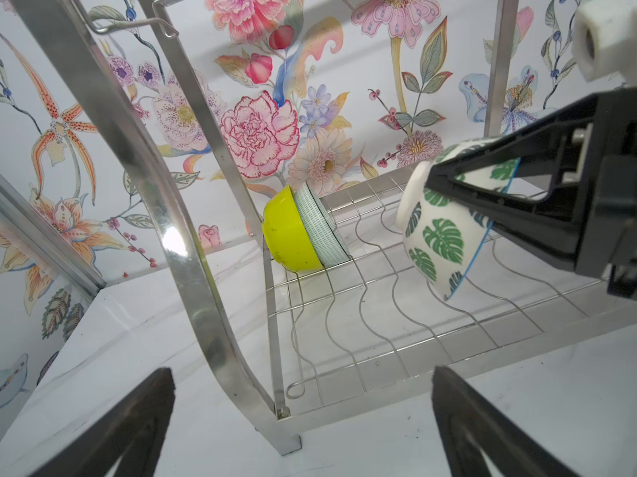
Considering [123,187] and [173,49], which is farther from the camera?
[123,187]

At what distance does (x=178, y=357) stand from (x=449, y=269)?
35.3 cm

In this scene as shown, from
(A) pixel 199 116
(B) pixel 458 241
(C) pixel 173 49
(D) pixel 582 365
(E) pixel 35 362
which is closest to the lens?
(B) pixel 458 241

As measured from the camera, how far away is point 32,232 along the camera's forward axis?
0.462 m

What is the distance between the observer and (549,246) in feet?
0.449

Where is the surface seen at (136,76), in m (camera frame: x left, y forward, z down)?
(0.281, 0.393, -0.234)

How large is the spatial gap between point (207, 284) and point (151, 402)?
8.8 cm

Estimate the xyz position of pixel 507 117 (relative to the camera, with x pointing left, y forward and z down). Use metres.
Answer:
(-0.354, 0.523, -0.215)

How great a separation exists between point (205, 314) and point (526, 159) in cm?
20.4

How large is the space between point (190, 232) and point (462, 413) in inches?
6.02

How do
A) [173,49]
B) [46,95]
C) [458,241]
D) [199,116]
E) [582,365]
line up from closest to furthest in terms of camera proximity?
[458,241], [582,365], [173,49], [199,116], [46,95]

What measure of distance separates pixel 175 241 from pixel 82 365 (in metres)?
0.398

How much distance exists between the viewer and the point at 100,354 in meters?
0.395

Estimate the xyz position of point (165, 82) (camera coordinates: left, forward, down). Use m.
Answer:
(0.242, 0.403, -0.230)

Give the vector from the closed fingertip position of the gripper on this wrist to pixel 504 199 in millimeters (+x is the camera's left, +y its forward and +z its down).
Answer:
(-101, 48, -68)

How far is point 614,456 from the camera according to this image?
203 mm

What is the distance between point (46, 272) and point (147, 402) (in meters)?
0.631

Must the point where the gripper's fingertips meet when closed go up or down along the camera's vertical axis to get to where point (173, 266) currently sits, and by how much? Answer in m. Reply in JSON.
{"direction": "up", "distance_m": 0.033}

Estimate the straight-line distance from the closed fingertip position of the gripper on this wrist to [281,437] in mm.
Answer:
172

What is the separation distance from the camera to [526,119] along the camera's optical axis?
0.530 m

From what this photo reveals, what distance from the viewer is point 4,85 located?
366mm

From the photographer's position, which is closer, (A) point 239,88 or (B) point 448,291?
(B) point 448,291

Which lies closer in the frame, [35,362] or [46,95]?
[46,95]

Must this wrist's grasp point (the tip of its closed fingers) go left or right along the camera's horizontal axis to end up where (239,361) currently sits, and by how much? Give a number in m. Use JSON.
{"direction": "left", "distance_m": 0.045}

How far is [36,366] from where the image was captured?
440 mm

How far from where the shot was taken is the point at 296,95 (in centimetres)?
44.5

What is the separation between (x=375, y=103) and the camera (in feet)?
1.549
